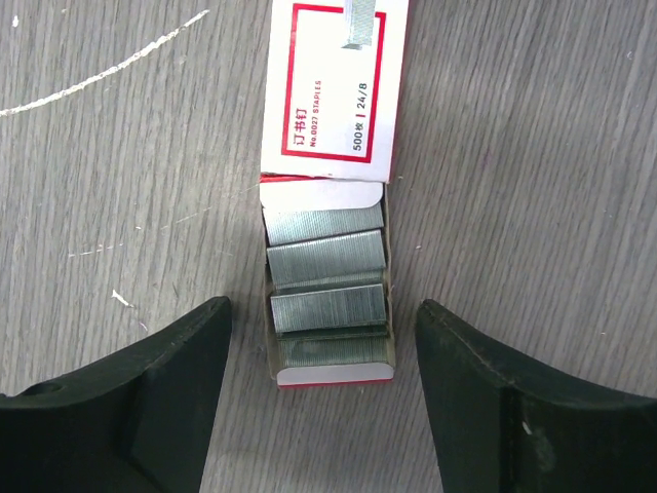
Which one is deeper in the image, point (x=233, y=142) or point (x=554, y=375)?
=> Point (x=233, y=142)
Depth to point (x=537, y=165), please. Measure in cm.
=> 14.3 cm
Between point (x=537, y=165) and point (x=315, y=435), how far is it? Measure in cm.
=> 11.9 cm
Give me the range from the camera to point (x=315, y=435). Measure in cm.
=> 15.8 cm
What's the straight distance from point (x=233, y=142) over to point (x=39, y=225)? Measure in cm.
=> 7.2 cm
